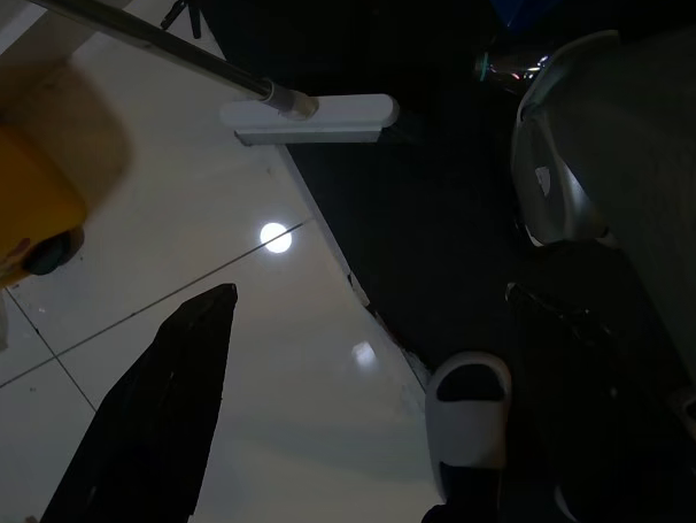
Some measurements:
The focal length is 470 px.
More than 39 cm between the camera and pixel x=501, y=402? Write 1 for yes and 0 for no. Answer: 1
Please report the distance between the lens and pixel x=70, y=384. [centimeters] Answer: Pixel x=70, y=384 sits about 80 cm away.
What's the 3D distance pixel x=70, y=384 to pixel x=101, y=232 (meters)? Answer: Somewhere around 0.28 m.
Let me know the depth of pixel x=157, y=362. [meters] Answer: Roughly 0.08 m from the viewpoint.
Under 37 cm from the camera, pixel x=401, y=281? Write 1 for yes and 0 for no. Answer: 0
